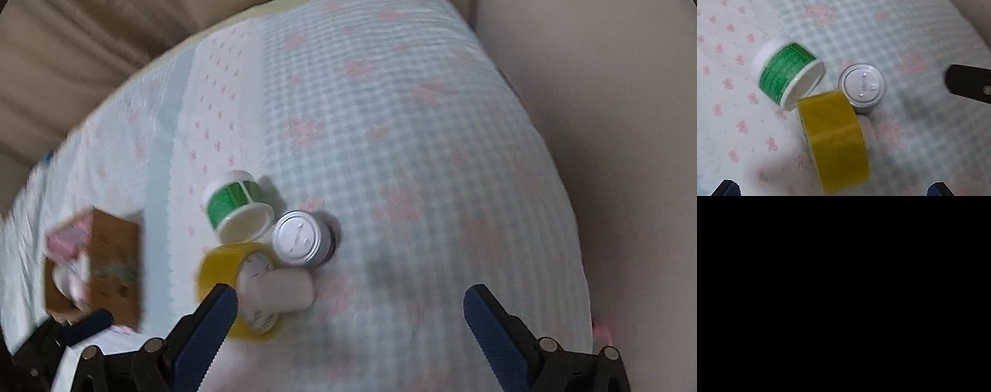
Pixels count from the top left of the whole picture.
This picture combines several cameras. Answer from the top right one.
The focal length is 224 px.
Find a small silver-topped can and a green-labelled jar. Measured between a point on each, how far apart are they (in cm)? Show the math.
Small silver-topped can: pixel (863, 85), depth ≈ 23.8 cm
Green-labelled jar: pixel (787, 72), depth ≈ 21.2 cm
Gap in the image plane ≈ 7.7 cm
Depth gap = 23.8 - 21.2 = 2.6 cm
Total distance = √(gap in the image plane² + depth gap²) = √(7.7² + 2.6²) = 8.1 cm
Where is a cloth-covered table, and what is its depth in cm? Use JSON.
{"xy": [907, 25], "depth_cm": 31.8}
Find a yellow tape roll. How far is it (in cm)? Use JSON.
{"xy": [834, 141], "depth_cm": 16.7}
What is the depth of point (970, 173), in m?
0.255
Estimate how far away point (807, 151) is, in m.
0.249
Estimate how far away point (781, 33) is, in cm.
28.9
